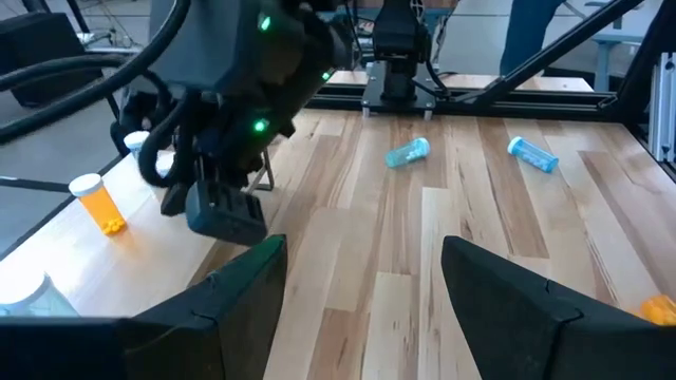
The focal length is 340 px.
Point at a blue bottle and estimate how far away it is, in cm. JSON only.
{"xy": [520, 148], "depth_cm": 47.9}
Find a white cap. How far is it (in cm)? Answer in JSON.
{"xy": [88, 183], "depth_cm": 31.6}
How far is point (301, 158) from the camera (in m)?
0.514
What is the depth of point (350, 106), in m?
0.623
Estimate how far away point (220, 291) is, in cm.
6.7
